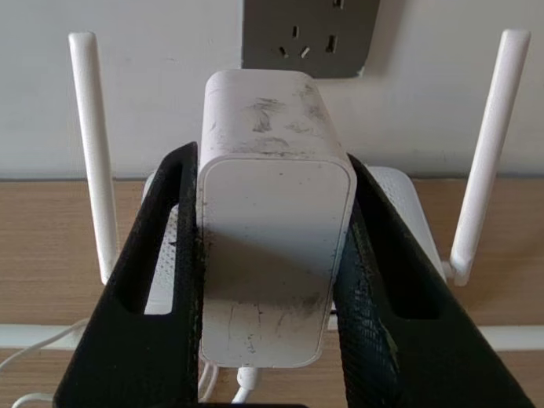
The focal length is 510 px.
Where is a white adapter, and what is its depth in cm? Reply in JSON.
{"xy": [277, 176], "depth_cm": 9.2}
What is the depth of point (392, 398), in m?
0.069
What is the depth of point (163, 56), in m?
0.351
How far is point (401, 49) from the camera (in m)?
0.356
